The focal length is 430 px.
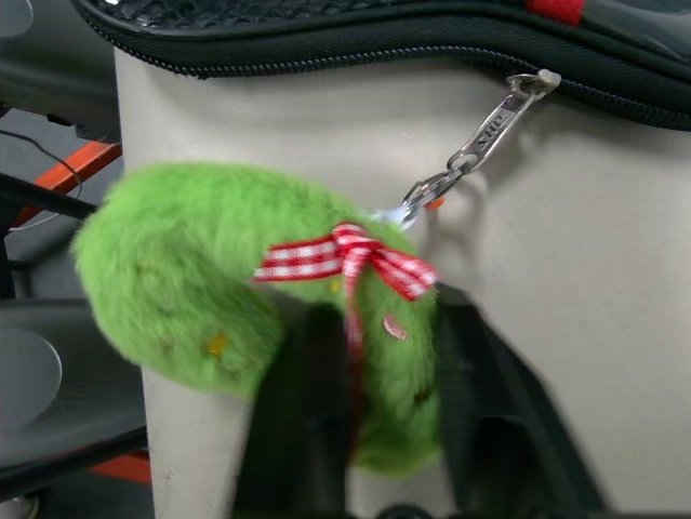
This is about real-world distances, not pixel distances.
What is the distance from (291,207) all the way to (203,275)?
0.03 meters

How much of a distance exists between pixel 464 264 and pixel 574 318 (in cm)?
3.4

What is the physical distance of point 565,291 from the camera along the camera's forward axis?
11.7 centimetres

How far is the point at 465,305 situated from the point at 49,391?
0.26 m

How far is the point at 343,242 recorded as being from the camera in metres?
0.08

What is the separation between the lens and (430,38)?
0.332ft

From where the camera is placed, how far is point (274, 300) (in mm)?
84

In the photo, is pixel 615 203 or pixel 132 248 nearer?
pixel 132 248

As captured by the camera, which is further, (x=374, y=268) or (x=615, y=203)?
(x=615, y=203)

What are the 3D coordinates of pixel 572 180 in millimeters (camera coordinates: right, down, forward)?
(63, -22, 119)

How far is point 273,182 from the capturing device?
8.5 centimetres

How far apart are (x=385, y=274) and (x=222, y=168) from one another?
0.147 feet

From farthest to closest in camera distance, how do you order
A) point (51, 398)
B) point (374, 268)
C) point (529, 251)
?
point (51, 398) > point (529, 251) > point (374, 268)

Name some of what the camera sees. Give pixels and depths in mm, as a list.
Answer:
- metal clip [476,145]: 112 mm

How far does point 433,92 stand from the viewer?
120 millimetres

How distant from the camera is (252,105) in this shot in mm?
127

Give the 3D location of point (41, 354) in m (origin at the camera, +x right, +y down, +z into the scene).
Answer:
(-0.177, 0.055, 0.244)

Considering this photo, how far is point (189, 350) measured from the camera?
0.283ft
